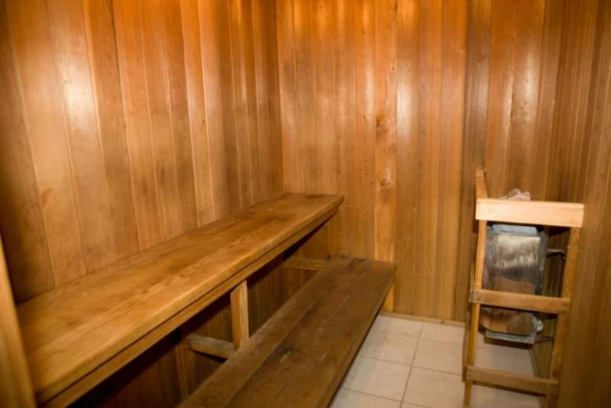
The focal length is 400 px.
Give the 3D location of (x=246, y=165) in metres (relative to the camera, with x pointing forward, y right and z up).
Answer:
(2.68, -0.39, 0.26)

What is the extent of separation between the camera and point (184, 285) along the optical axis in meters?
1.45

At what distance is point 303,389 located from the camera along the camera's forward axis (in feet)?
5.31

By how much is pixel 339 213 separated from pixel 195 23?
1671mm

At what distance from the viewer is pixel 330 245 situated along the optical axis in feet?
10.5

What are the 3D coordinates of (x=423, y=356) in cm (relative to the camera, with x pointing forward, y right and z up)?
(258, 75, -98)

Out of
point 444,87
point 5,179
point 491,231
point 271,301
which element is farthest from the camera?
point 271,301

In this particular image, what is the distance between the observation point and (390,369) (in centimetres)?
246

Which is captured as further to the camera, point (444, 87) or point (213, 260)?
point (444, 87)

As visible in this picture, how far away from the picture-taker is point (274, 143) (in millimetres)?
3037

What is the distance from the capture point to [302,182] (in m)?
3.17

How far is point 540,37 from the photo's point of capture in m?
2.41

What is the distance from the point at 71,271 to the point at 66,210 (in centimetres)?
24

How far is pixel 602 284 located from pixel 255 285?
2.09m

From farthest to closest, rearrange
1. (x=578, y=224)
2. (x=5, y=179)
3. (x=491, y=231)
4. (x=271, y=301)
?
1. (x=271, y=301)
2. (x=491, y=231)
3. (x=578, y=224)
4. (x=5, y=179)

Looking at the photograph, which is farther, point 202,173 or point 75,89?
point 202,173

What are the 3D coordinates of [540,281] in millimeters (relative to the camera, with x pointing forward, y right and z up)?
(1997, 1167, -386)

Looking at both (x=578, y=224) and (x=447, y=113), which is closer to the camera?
(x=578, y=224)

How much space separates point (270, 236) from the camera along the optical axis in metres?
2.03

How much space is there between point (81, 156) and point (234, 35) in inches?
52.4

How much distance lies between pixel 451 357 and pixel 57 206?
2.35 meters

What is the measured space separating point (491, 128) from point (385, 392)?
1.77 m

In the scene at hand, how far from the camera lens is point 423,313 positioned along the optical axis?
3.04m
